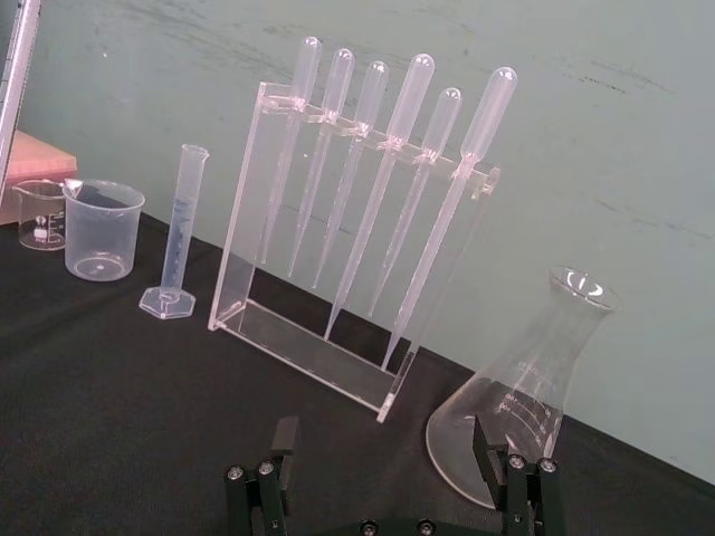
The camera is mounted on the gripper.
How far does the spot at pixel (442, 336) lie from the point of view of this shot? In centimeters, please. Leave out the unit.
67.3
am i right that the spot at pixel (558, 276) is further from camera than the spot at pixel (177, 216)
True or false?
False.
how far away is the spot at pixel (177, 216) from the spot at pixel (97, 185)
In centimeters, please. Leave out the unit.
10.0
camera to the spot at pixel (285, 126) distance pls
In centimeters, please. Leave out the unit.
29.5
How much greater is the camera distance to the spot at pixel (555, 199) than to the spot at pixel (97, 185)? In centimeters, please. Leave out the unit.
19.4
